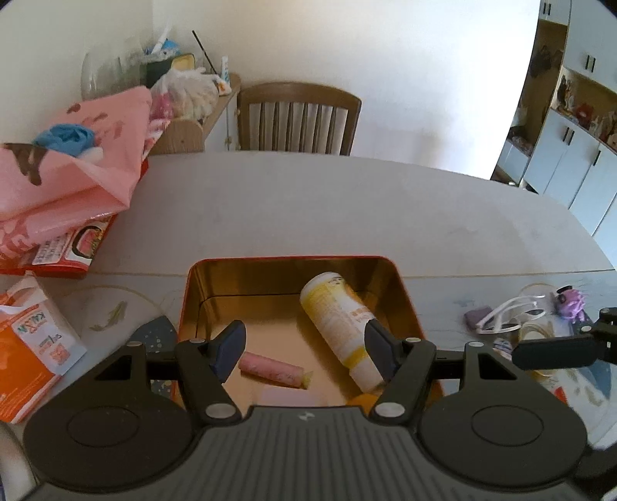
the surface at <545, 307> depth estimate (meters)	0.306
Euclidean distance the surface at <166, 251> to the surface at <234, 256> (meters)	0.088
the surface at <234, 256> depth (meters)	0.330
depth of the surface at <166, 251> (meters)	0.325
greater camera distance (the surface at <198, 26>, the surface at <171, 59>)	surface at <198, 26>
